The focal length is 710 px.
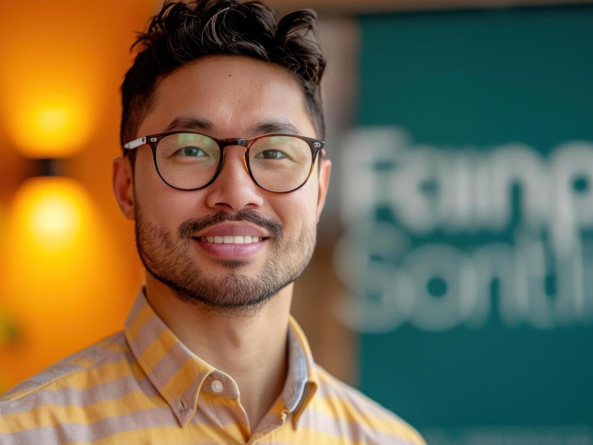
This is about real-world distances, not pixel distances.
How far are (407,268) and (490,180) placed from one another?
0.52 meters

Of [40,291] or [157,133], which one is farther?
[40,291]

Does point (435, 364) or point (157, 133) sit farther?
point (435, 364)

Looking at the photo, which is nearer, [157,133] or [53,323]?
[157,133]

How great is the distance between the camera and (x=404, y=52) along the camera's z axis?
3129 mm

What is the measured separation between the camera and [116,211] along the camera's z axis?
3.21 meters

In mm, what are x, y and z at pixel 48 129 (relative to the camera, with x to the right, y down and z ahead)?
(-1160, -436, 3278)

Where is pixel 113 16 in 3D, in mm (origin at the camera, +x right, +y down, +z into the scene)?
(-845, -952, 3258)

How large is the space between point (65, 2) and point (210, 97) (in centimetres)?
230

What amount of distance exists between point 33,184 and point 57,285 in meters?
0.48

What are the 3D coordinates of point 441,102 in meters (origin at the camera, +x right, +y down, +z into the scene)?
(0.63, -0.52, 3.12)

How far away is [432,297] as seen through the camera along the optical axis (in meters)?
3.07

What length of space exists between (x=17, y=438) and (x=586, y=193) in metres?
2.64

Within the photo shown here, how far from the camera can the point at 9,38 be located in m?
3.29

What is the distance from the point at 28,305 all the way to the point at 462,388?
1960 millimetres

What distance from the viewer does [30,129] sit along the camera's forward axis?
329cm

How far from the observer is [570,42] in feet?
10.2

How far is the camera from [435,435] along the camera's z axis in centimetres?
302

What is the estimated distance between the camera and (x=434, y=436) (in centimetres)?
302

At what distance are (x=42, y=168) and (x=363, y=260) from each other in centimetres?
150

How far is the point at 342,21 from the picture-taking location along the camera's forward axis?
3117mm
